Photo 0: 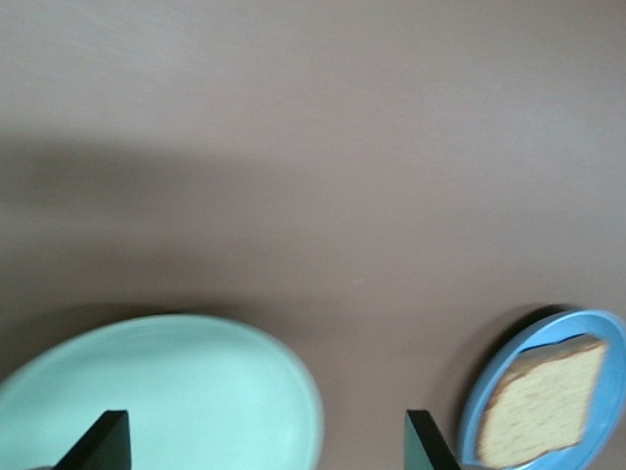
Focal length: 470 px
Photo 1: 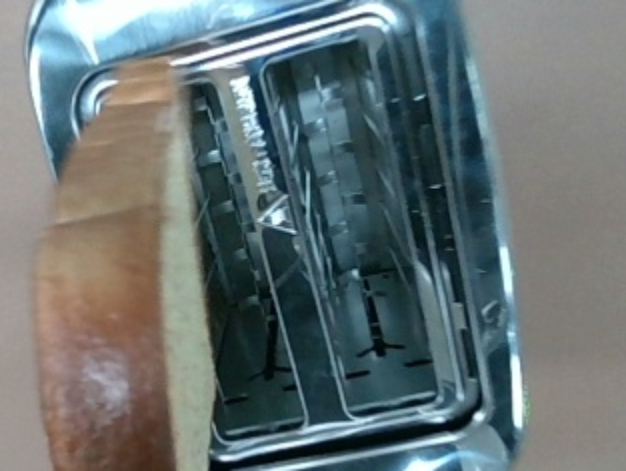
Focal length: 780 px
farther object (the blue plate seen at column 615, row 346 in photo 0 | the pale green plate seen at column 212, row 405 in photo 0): the blue plate
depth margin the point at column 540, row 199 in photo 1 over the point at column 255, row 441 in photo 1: 165 mm
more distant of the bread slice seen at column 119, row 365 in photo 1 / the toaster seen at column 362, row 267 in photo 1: the toaster
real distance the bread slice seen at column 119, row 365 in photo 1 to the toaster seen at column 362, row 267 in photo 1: 181 mm
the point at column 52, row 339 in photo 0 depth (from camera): 237 mm
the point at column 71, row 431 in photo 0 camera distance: 248 mm
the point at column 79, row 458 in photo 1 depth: 119 mm
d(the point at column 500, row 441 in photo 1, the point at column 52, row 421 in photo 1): 227 mm
